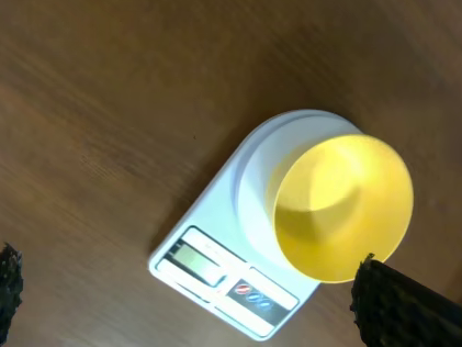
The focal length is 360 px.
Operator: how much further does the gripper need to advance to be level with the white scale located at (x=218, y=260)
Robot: about 0.18 m
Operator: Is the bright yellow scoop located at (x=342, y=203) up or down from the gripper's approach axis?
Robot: down
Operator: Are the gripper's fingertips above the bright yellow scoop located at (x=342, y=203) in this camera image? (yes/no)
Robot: no
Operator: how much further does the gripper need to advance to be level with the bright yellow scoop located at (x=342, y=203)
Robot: about 0.20 m
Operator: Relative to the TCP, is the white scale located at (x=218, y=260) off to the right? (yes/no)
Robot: yes
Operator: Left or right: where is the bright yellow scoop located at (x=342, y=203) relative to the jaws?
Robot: right
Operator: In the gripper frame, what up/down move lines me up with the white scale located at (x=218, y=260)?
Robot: down: 0.17 m
